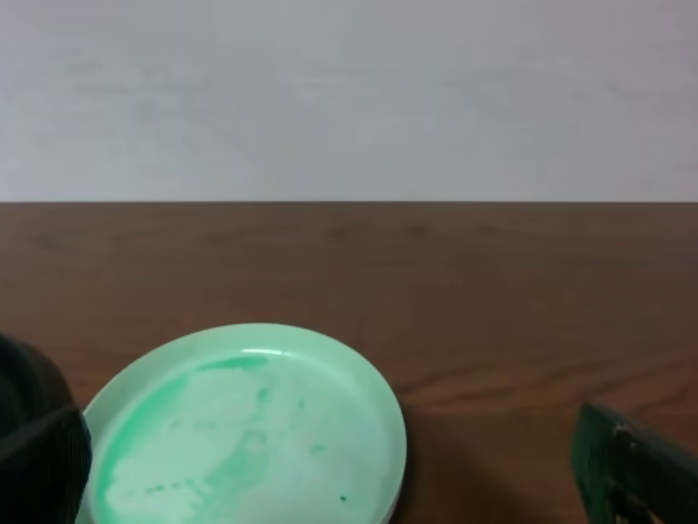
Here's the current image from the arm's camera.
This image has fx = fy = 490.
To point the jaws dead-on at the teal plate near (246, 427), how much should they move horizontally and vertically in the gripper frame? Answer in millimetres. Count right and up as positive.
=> (-47, -141)
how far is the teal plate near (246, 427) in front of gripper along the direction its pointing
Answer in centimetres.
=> 15.8
